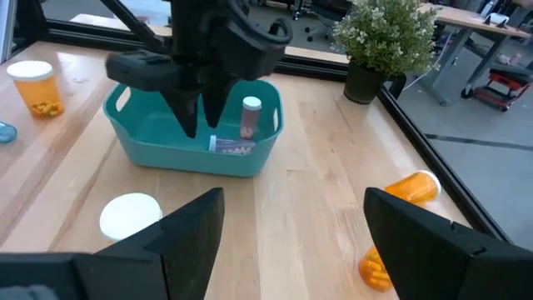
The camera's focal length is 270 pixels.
The correct sideways move for the gripper to avoid the orange bottle located at x=417, y=188 is to the left.
Increasing the gripper's distance from the white cap located at x=132, y=212 requires a lateral move to the right.
Which way the white cap located at x=132, y=212 moves to reach the pink bottle located at x=251, y=101, left or right in the image: right.
Against the pink bottle located at x=251, y=101, in depth from the camera, the white cap located at x=132, y=212 is closer.
the depth move for the white cap located at x=132, y=212 to reach the orange bottle located at x=417, y=188, relative to the camera, is farther
